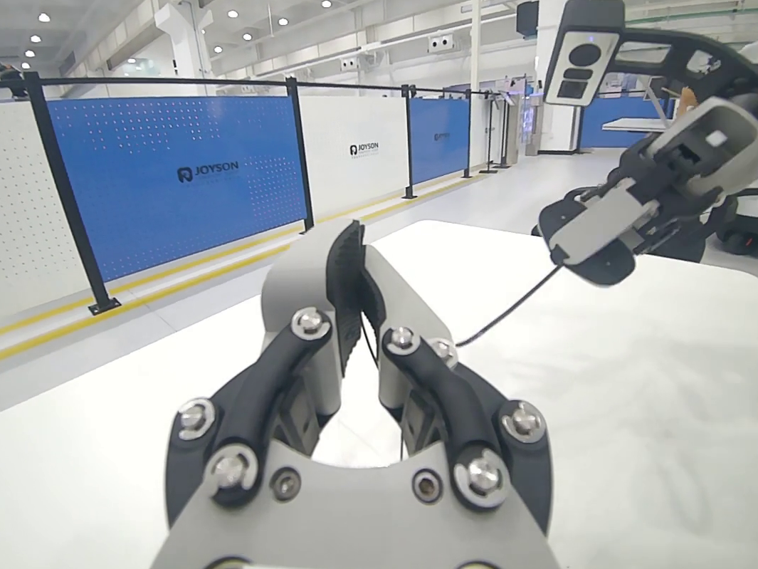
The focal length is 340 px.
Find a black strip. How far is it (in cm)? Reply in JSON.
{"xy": [31, 80], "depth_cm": 137.0}
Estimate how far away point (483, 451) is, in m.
0.059
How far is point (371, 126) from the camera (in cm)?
309.9
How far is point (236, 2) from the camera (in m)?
5.497
